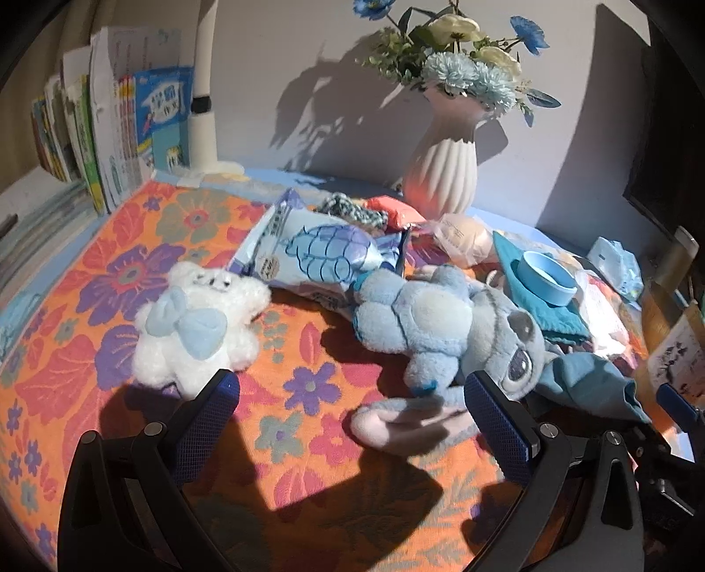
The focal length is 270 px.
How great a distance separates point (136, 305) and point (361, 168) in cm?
37.3

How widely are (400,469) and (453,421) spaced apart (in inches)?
1.44

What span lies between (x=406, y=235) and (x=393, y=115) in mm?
275

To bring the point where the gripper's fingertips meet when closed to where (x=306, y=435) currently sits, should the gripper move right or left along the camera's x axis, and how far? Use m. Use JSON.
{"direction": "left", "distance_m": 0.022}

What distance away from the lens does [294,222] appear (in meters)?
0.173

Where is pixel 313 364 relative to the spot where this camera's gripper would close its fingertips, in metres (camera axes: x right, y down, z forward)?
(-0.021, 0.007, 0.028)

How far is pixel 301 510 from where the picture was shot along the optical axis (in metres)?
0.095

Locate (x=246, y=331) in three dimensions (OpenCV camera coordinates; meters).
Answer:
(-0.056, 0.020, 0.139)

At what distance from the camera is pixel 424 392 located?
0.415ft

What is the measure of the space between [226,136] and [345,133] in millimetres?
210

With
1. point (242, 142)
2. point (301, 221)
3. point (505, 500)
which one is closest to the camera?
point (505, 500)

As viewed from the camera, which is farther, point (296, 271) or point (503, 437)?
point (296, 271)

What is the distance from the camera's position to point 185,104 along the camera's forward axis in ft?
1.046

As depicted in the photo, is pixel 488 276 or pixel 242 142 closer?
pixel 488 276

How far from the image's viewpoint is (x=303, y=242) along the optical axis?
0.169m

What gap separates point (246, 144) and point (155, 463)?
0.476 meters

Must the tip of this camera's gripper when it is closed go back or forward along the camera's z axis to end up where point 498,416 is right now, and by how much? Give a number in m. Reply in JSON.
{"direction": "back", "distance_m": 0.054}

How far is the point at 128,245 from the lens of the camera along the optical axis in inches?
8.36

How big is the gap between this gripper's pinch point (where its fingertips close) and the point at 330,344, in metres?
0.042

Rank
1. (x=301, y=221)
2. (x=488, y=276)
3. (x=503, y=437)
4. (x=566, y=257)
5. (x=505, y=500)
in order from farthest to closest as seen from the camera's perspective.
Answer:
(x=566, y=257) > (x=488, y=276) > (x=301, y=221) > (x=505, y=500) > (x=503, y=437)

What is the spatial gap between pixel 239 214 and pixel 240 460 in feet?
0.805

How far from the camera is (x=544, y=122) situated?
0.286m

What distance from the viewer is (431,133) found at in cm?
25.7

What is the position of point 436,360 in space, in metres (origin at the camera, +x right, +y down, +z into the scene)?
(0.045, 0.034, 0.133)

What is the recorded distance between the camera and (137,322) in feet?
0.402

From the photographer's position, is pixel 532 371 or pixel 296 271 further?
pixel 296 271

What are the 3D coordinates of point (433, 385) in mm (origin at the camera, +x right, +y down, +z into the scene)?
(42, 46, 126)
